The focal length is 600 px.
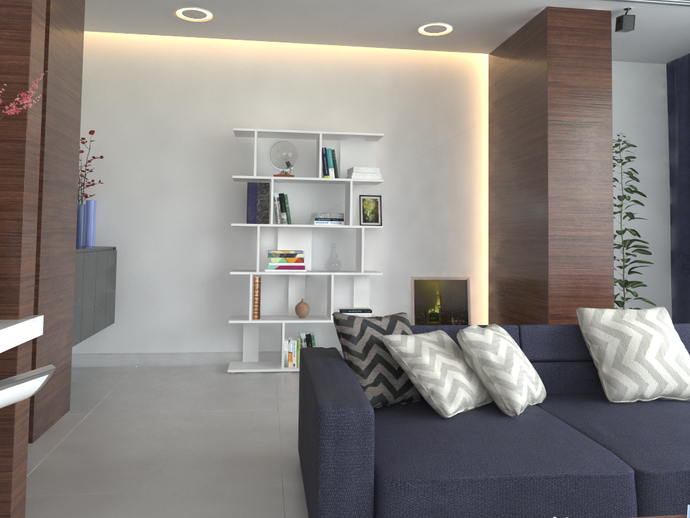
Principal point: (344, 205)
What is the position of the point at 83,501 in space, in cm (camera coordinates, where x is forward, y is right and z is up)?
(225, -99, -112)

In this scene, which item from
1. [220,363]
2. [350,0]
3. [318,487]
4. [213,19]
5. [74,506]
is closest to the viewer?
[318,487]

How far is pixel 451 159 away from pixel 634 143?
1591 millimetres

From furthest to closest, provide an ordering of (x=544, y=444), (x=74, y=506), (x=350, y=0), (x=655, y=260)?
(x=655, y=260)
(x=350, y=0)
(x=74, y=506)
(x=544, y=444)

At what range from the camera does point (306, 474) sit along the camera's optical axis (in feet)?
7.14

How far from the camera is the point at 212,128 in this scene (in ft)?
15.6

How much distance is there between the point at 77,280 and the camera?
362 centimetres

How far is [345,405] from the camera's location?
1822 mm

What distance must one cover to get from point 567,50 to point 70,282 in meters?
3.41

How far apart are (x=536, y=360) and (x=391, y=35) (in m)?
2.74

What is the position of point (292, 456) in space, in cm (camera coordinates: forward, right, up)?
(274, -24, -115)

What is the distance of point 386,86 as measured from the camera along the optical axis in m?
4.96

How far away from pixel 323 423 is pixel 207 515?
733 millimetres

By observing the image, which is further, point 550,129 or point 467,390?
point 550,129

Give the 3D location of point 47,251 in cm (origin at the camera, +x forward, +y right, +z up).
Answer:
(301, -150, -23)

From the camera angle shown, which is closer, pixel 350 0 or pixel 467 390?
pixel 467 390

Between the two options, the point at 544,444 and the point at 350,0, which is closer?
the point at 544,444

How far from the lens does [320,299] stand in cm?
480

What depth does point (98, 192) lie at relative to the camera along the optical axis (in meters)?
4.61

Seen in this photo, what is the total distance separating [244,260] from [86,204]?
126cm

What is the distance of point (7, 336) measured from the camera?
62.2 inches

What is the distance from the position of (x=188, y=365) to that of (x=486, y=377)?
115 inches

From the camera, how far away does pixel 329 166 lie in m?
4.64
